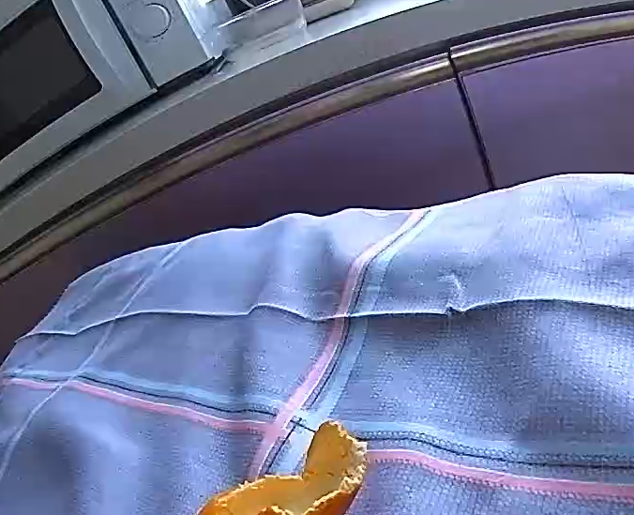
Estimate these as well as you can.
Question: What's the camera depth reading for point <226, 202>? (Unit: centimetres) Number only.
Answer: 59.4

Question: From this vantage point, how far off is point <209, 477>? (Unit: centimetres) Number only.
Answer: 19.1

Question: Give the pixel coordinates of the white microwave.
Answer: <21, 86>

